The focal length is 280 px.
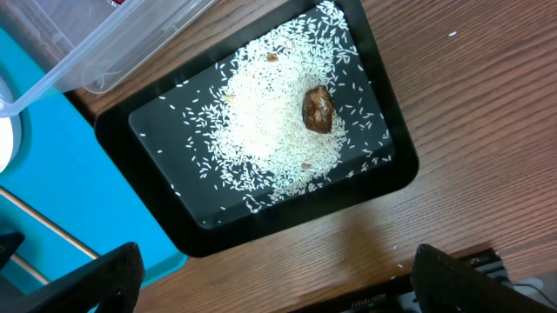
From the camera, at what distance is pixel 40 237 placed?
1.294 ft

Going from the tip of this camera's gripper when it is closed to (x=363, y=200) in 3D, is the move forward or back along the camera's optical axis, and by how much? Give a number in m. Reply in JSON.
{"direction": "forward", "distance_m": 0.186}

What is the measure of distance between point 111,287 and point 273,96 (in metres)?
0.226

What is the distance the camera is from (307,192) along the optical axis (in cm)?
31.6

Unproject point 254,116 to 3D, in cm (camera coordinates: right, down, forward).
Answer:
(-2.2, -3.9, 28.9)

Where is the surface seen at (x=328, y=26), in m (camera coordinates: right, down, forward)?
(0.046, -0.114, 0.249)

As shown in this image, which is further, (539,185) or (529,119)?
(539,185)

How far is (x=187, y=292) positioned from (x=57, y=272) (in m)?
0.202

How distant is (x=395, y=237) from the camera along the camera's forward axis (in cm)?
32.9

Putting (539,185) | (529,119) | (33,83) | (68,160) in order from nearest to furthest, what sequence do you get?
(529,119)
(539,185)
(33,83)
(68,160)

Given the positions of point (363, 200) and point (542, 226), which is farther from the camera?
point (542, 226)

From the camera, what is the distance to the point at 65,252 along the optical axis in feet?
1.311

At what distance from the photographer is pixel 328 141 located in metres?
0.289

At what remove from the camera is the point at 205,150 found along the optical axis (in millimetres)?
312

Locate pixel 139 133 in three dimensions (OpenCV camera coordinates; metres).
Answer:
(-0.152, -0.024, 0.314)

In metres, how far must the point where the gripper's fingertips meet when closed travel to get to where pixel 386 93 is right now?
0.199

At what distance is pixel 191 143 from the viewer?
0.311 metres

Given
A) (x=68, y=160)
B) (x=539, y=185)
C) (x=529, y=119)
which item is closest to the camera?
(x=529, y=119)

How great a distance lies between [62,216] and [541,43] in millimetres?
557

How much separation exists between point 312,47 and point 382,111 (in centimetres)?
9.0

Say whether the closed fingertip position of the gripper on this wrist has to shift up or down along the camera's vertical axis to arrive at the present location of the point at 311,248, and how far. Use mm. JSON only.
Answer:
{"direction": "down", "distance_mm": 80}

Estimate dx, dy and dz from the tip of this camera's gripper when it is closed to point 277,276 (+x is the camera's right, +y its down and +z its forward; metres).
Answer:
(0.002, 0.127, 0.280)

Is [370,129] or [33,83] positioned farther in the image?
[33,83]

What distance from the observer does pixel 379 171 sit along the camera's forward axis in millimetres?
293

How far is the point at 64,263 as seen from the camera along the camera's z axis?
0.408 metres

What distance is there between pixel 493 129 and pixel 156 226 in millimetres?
392
